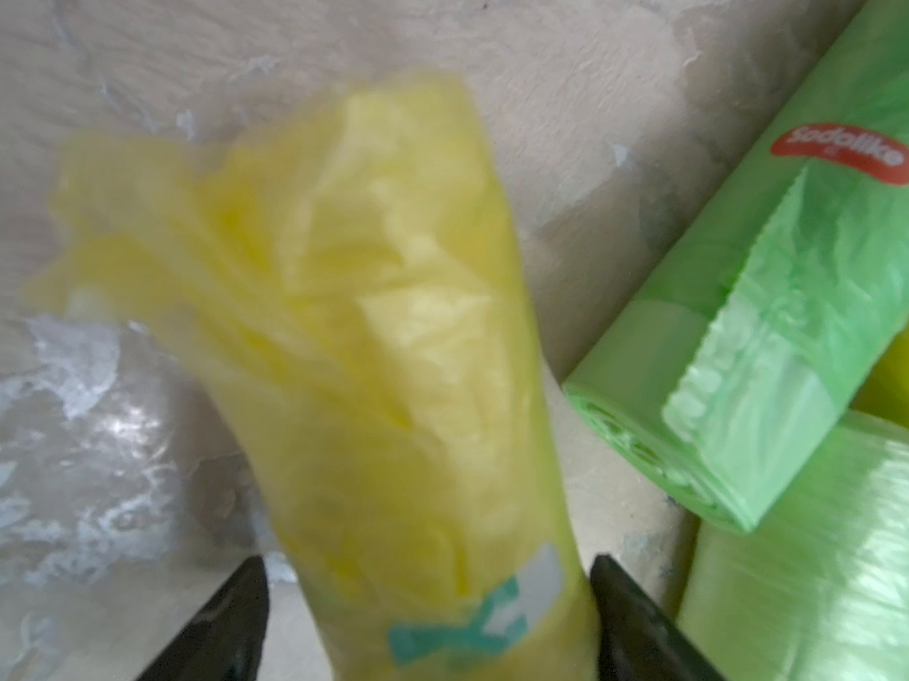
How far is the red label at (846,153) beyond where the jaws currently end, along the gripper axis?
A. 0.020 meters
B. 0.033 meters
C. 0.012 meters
B.
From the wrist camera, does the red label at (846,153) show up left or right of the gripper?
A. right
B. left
A.
